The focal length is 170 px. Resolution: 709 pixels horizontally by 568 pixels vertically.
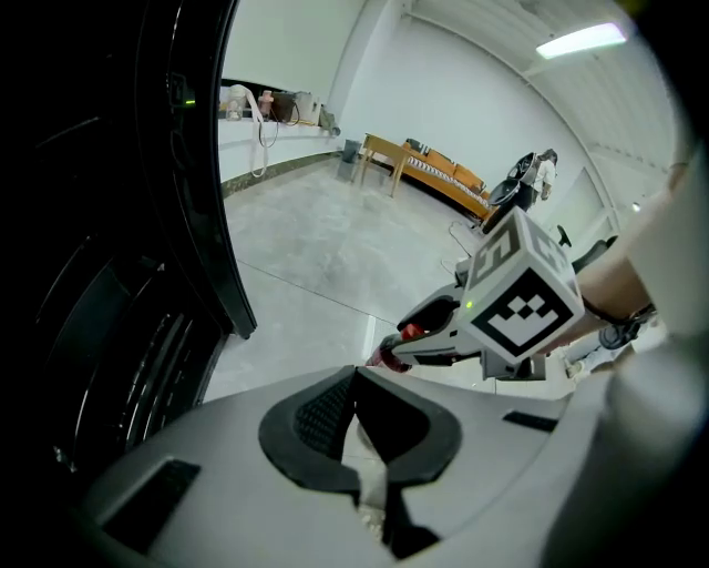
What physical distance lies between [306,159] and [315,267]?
1.361 meters

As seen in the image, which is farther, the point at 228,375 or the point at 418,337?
the point at 228,375

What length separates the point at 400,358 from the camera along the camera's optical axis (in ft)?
0.635

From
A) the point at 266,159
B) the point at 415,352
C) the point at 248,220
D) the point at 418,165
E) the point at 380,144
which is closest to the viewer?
the point at 415,352

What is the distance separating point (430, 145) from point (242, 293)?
3.280 meters

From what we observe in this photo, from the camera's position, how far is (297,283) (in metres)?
0.550

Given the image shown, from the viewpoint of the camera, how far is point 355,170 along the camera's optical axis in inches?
70.56

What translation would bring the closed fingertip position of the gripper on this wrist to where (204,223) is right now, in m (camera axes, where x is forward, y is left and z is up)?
(0.035, 0.176, 0.122)

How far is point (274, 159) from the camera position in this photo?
931 mm

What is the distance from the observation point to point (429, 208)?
1.760 metres

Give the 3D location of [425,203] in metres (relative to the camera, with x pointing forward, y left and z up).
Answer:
(1.842, -0.881, 0.987)

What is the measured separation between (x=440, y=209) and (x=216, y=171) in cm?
238.7

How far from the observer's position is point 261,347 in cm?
38.8

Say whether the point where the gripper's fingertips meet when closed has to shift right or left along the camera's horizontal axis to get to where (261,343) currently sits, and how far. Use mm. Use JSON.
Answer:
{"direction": "left", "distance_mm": 250}

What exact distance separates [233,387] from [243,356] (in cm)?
8.0

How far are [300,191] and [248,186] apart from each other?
334 millimetres

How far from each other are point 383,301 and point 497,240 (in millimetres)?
531

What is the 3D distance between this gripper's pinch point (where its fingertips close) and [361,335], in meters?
0.413

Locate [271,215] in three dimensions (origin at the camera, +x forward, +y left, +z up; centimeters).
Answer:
(74.2, 40.3, 33.6)

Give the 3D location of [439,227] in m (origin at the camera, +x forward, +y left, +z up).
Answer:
(1.411, -0.790, 0.521)

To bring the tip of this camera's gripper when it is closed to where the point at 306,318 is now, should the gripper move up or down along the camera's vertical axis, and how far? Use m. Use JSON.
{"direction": "down", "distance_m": 0.051}

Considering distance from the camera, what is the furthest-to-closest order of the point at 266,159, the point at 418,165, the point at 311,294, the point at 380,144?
the point at 418,165 → the point at 380,144 → the point at 266,159 → the point at 311,294

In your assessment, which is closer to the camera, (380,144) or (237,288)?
(237,288)

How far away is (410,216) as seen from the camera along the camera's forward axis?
1.321 meters

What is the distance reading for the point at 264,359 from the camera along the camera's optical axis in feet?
1.219

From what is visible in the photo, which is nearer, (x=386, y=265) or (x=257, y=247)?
(x=257, y=247)

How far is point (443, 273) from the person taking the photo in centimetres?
90.8
